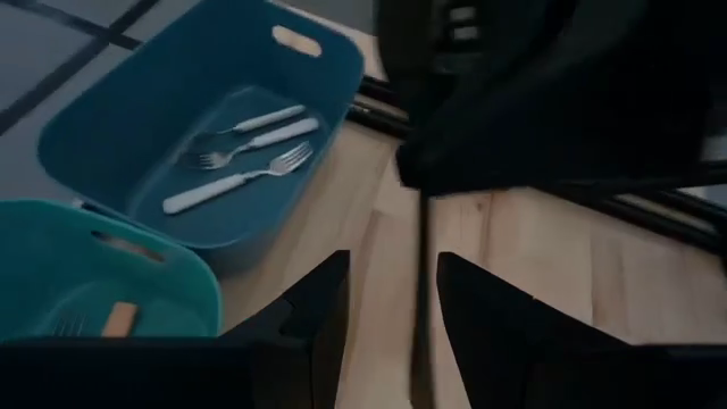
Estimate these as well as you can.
[INFO] the teal bin at pixel [84, 263] L/R: left
[INFO] Euclidean distance to the silver fork at pixel [293, 158] from fingertips (millimetres): 344
[INFO] fingertips to the teal bin at pixel [84, 263] along approach axis (millimetres): 172
